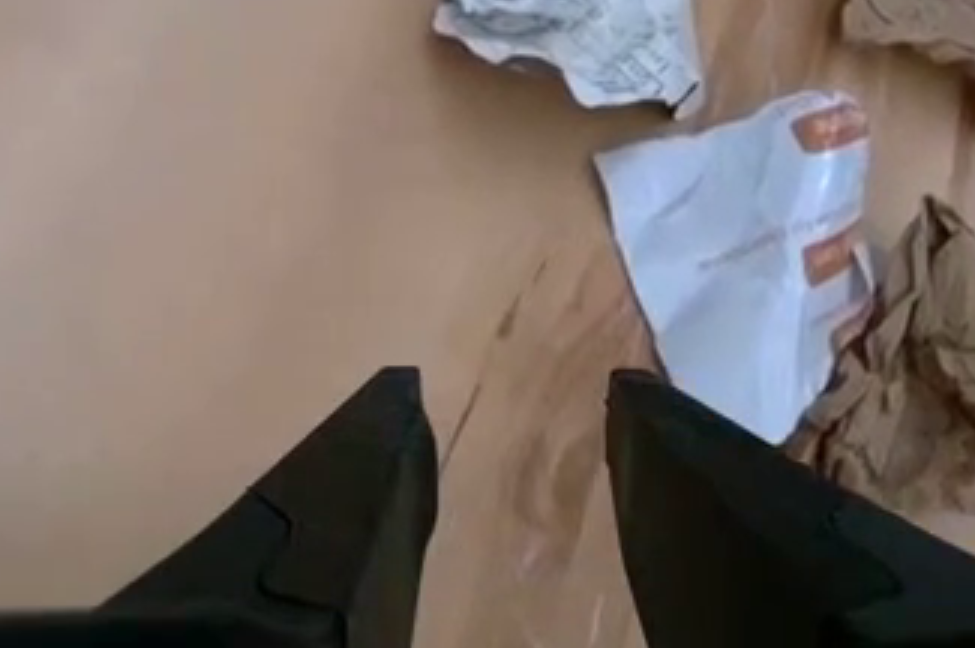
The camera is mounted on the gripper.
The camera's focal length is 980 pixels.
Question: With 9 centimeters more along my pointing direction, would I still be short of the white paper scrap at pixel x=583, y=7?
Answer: yes

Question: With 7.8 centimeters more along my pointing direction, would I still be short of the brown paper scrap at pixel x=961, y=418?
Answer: yes

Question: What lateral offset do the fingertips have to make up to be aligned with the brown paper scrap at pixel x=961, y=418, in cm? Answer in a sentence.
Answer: Centering the tool tip on the brown paper scrap at pixel x=961, y=418 calls for a sideways translation of 11.6 centimeters to the right.

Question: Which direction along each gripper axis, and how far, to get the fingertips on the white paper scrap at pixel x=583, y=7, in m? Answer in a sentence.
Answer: The hand-frame displacement from the fingertips to the white paper scrap at pixel x=583, y=7 is 0.024 meters to the right, 0.030 meters up and 0.137 meters forward.

